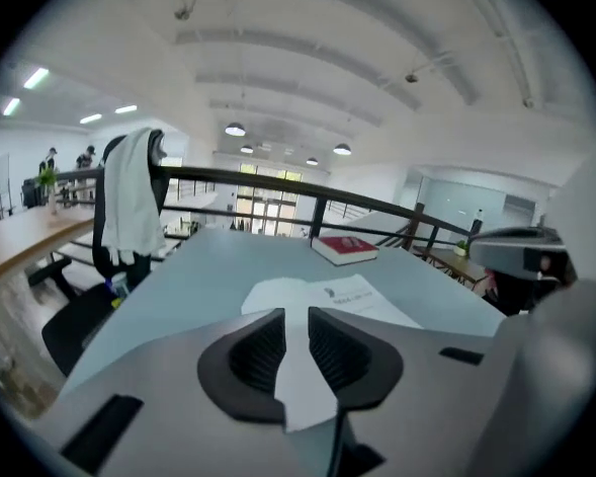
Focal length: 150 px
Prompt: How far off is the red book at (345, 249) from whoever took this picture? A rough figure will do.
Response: 0.6 m

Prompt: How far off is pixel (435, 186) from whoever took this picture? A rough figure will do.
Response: 3.9 m

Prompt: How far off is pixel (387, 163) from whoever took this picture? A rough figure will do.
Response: 4.0 m

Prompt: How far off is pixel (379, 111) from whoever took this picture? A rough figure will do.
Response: 3.4 m

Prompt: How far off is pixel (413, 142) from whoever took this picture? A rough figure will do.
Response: 3.1 m

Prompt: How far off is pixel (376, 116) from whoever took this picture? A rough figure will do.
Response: 3.6 m

